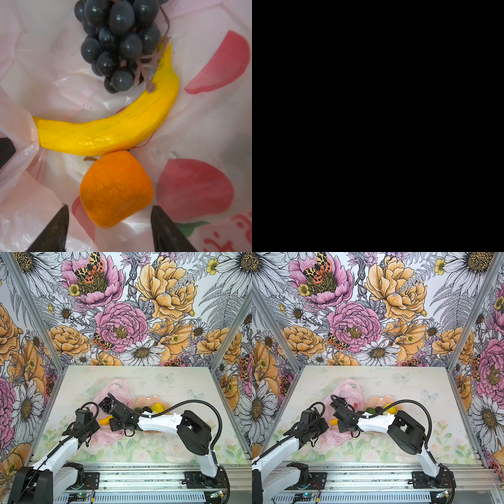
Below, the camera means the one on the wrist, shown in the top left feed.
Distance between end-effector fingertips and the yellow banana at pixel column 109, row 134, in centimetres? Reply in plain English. Distance from the fingertips to the yellow banana at pixel column 109, row 134: 5.2 centimeters.
